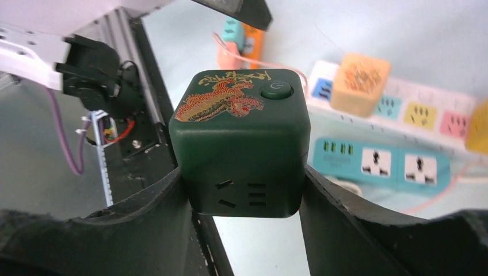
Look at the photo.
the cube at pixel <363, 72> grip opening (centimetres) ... 5.6
